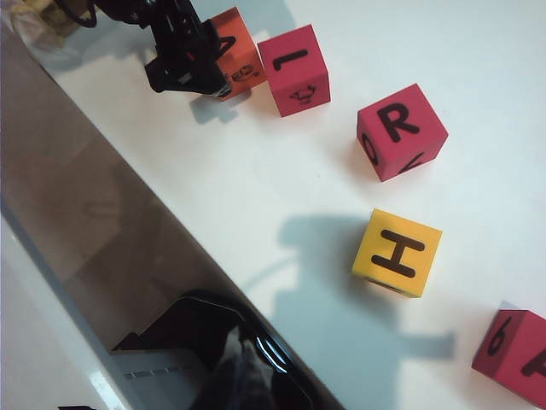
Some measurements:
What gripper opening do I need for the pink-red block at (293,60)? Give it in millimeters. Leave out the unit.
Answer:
48
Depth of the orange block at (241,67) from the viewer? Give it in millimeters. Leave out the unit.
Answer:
353
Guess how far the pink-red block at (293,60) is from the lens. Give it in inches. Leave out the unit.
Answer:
13.0
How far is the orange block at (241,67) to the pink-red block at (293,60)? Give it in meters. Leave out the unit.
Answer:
0.051
